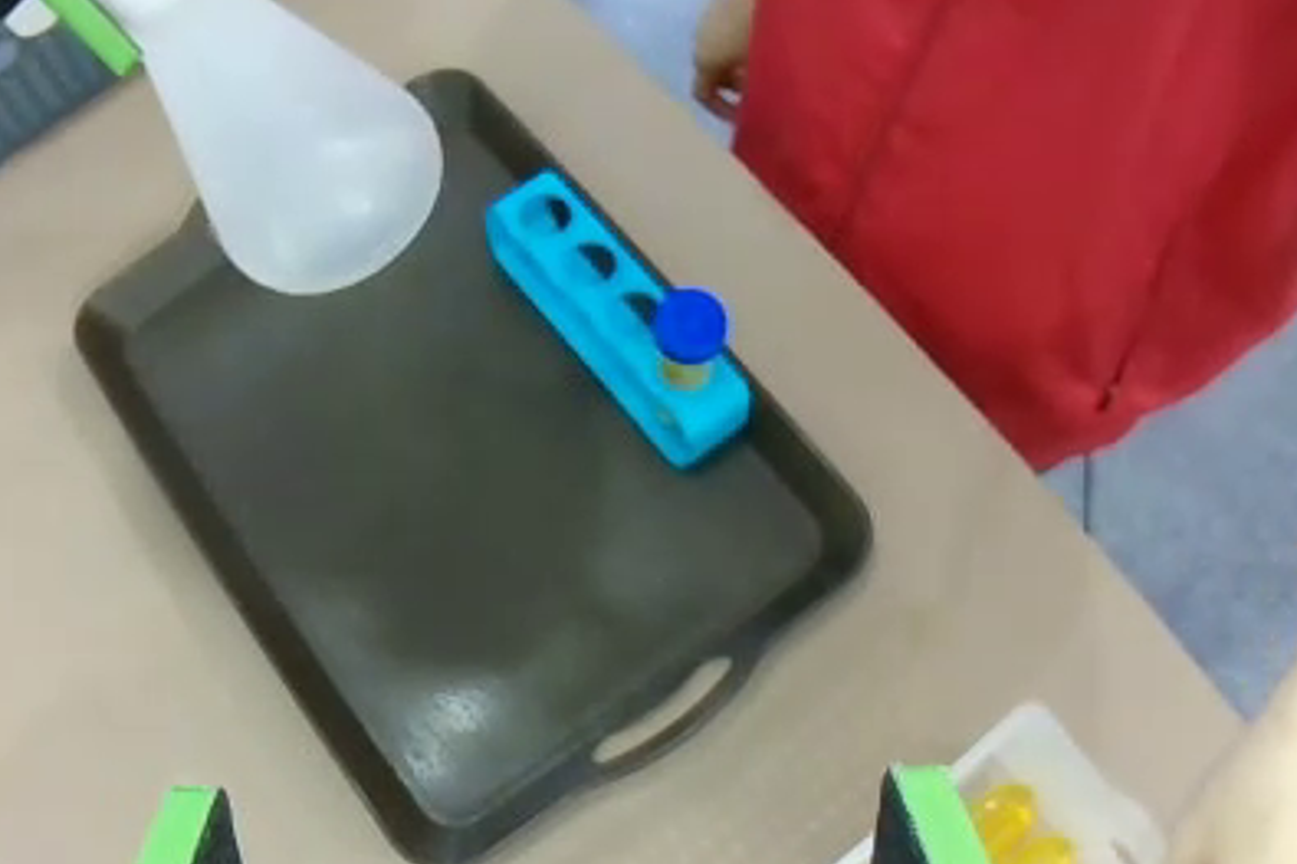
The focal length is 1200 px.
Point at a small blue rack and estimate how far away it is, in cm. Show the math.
Location: (599, 297)
Opposite edges: (576, 351), (658, 279)
Apparent span = sqrt((658 - 576)^2 + (351 - 279)^2) = 109 px
Real span: about 5.8 cm
Depth = focal length * real span / apparent span = 1200 * 5.8 / 109 = 63.9 cm
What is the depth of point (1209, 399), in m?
1.55
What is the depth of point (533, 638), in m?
0.60
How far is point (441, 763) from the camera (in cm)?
58.2
